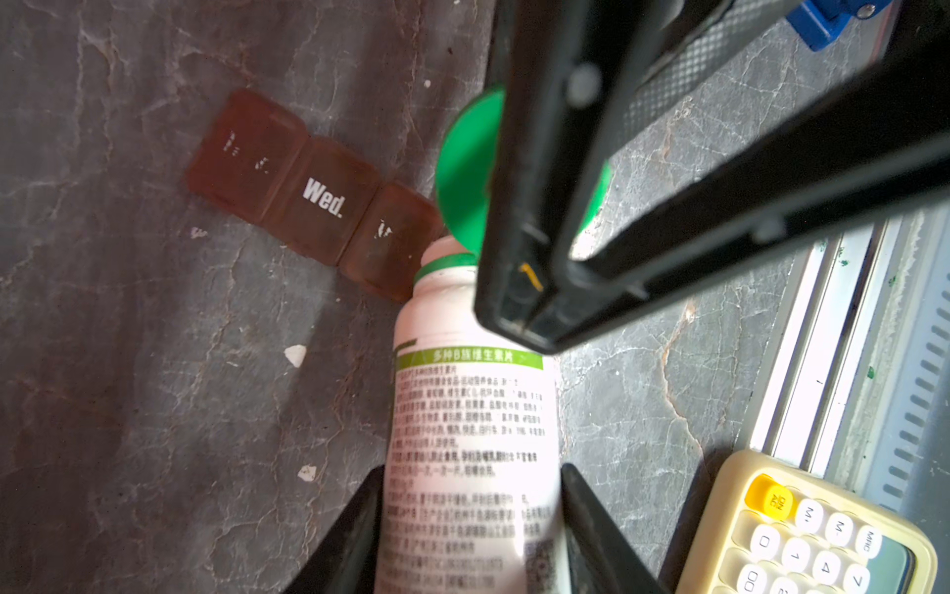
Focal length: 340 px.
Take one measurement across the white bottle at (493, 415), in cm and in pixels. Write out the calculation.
True size ≈ 4.2 cm
Opposite edges: (393, 415), (556, 415)
Size in pixels = 556 - 393 = 163 px
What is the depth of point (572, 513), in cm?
8.1
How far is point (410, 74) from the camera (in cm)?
15.0
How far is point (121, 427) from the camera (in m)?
0.132
